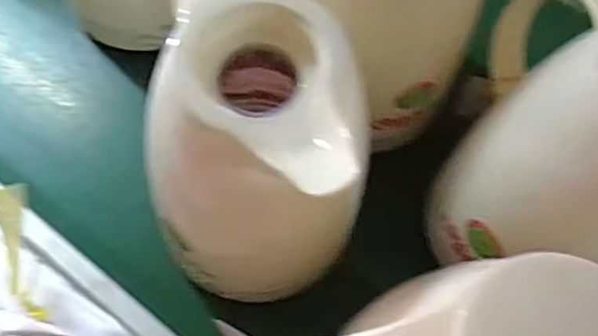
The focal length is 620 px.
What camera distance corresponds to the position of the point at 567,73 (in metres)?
0.376

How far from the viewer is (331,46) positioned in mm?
338

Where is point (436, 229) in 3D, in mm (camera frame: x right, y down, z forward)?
(108, 49, 502)

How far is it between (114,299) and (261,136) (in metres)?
0.254

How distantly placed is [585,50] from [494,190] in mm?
109

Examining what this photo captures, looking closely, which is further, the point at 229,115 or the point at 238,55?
the point at 238,55

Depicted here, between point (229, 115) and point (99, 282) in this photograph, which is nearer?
point (229, 115)

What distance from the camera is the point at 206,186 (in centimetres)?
36.9

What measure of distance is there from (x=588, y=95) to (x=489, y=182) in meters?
0.095

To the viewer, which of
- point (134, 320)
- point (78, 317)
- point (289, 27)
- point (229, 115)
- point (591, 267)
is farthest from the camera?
point (134, 320)

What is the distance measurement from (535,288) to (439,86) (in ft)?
0.884

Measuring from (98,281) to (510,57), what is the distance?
36.5 centimetres

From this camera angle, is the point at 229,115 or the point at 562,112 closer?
the point at 229,115

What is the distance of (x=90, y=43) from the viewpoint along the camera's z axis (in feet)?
2.017

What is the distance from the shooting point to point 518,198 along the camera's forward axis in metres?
0.415

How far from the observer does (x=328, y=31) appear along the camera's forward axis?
33.9 cm

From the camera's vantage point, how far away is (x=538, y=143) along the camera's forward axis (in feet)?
1.300

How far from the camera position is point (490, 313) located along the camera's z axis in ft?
0.851

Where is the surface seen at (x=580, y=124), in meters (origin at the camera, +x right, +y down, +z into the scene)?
(0.157, -0.024, 0.367)

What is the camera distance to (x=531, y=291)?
0.263 metres

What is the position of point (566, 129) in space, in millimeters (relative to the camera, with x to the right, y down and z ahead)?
(154, -22, 376)

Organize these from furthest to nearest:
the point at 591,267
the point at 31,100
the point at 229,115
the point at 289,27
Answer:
the point at 31,100 → the point at 289,27 → the point at 229,115 → the point at 591,267

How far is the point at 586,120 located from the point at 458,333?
6.63 inches
